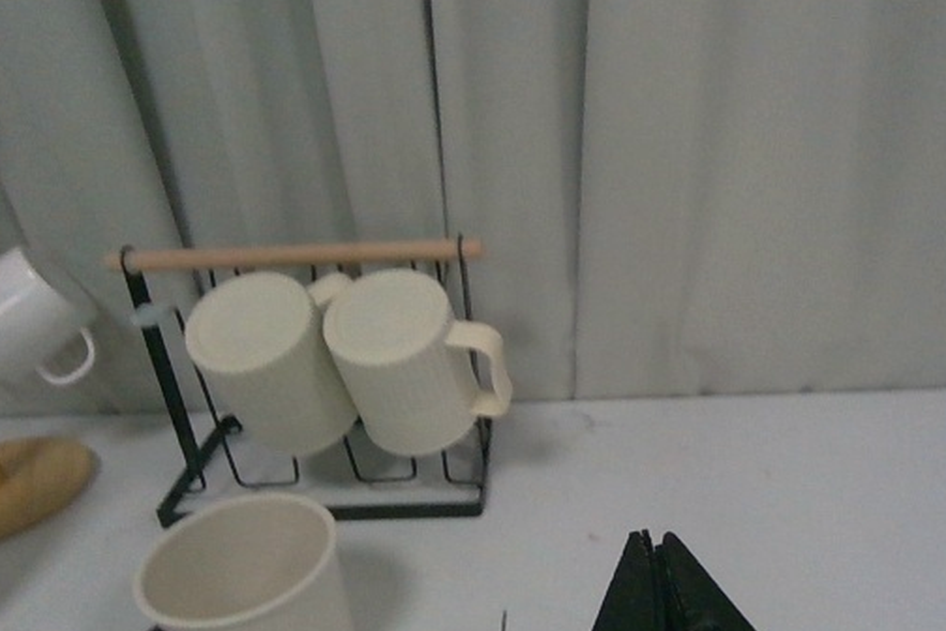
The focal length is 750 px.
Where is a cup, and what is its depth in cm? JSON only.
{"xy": [237, 586], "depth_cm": 40.5}
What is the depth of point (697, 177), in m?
0.524
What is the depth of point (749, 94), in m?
0.496
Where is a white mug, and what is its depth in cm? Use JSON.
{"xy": [21, 314], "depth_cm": 47.5}
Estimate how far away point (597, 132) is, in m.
0.501
